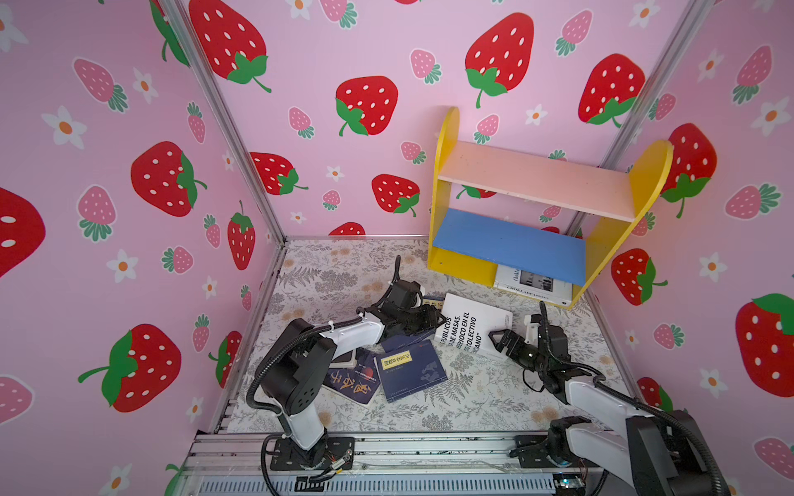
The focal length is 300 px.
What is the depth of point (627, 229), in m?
0.743
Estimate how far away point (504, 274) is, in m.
1.061
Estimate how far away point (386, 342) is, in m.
0.941
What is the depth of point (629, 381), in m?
0.922
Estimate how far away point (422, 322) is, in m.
0.813
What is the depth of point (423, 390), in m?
0.855
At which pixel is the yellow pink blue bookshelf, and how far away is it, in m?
(469, 244), 1.038 m
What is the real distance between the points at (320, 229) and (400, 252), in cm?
35.5
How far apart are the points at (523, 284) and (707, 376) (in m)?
0.489
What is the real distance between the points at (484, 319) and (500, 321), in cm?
4.8
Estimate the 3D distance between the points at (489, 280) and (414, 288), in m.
0.446
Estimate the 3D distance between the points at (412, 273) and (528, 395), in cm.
54.8
